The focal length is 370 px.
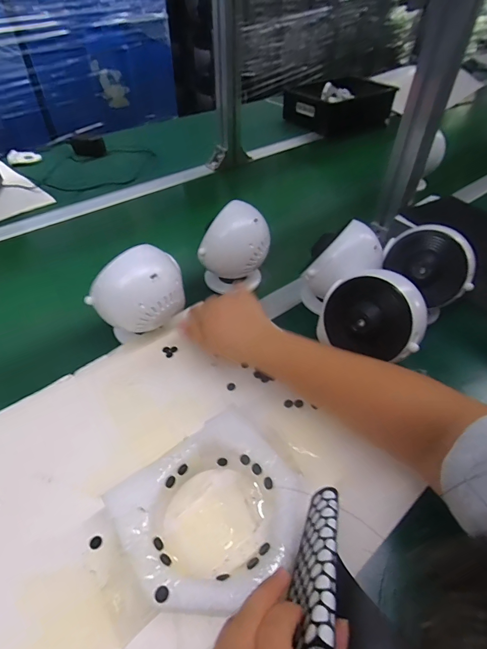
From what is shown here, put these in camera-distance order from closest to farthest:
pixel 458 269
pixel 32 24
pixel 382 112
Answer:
pixel 458 269 < pixel 32 24 < pixel 382 112

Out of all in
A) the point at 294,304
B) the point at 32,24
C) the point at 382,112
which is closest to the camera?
the point at 294,304

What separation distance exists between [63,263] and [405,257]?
1.09 metres

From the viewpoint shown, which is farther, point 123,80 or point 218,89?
point 123,80

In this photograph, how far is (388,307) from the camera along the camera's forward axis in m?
0.39

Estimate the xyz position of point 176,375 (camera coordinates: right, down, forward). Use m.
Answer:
(-0.082, 0.062, 0.451)

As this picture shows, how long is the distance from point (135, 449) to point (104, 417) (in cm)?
5.2

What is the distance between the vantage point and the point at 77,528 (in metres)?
0.33

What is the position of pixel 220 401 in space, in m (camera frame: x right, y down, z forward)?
(-0.026, 0.089, 0.423)

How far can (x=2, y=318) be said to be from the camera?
1166mm

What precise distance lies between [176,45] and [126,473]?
61.31 inches

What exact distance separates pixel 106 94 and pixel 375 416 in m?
1.19

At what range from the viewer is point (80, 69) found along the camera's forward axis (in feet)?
3.33

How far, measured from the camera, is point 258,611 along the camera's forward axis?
209 millimetres

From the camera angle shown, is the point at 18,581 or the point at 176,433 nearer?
the point at 18,581

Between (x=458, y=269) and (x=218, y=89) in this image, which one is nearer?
(x=458, y=269)

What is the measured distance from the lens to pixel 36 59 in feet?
3.08

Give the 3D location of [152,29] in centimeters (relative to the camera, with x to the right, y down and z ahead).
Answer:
(-26.1, -84.6, 106.1)

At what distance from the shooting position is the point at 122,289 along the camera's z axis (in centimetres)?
41.5

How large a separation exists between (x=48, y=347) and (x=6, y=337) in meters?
0.13

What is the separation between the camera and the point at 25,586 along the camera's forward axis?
0.30 metres

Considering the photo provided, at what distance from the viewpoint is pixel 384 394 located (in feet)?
1.10

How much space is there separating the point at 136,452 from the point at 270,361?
6.73 inches
